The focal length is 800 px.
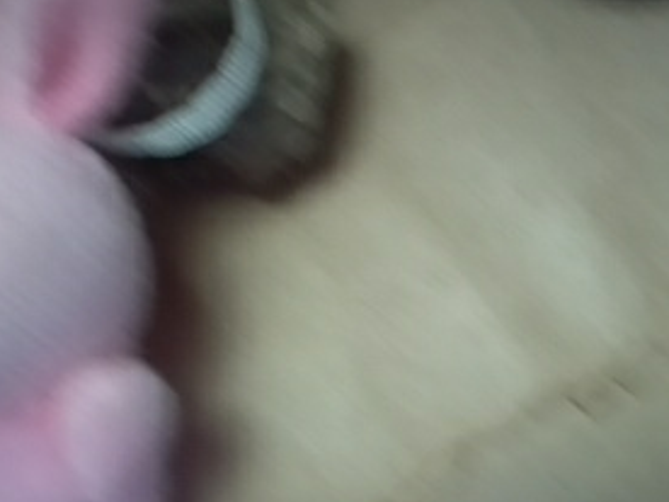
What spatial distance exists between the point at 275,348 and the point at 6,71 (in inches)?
1.95

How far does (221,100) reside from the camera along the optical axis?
4.07 inches

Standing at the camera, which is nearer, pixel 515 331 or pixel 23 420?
pixel 23 420

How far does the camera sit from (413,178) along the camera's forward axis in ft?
0.389

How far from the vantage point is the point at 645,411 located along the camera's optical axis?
0.346ft

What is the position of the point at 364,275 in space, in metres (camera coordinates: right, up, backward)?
(0.004, -0.003, -0.116)

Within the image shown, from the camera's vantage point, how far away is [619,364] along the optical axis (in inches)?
4.24

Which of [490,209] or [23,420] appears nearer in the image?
[23,420]

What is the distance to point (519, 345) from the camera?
110mm

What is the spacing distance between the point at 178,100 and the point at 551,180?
0.053 metres

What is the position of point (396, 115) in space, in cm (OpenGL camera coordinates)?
(0.9, 2.0, -12.2)

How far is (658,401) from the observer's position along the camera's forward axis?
0.106 metres

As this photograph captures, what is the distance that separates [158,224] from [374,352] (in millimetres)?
38

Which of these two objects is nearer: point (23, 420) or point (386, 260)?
point (23, 420)

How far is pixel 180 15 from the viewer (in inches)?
4.09

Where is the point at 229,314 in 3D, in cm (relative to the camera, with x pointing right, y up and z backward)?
(-1.5, -0.9, -11.7)

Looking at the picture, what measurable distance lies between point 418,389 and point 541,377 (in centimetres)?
1.7

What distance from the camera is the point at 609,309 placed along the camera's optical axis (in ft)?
0.361

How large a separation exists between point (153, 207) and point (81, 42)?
37 mm

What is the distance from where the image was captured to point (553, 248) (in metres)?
0.113

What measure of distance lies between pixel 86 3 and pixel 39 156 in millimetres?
17
